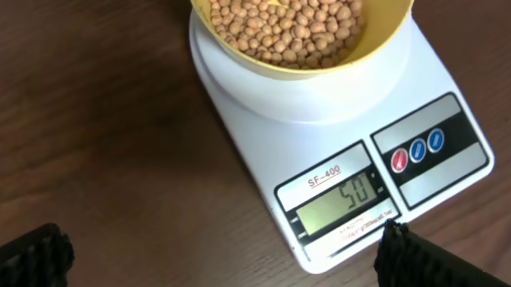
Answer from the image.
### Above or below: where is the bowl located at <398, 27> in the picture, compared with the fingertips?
above

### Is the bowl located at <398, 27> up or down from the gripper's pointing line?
up

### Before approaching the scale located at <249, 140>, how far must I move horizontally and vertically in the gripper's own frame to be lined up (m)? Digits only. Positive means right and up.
[0.016, -0.026]

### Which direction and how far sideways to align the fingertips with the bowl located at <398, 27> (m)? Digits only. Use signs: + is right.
0.085

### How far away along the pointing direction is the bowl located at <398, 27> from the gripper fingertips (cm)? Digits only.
9.5

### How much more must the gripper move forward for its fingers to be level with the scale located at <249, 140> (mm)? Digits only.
116

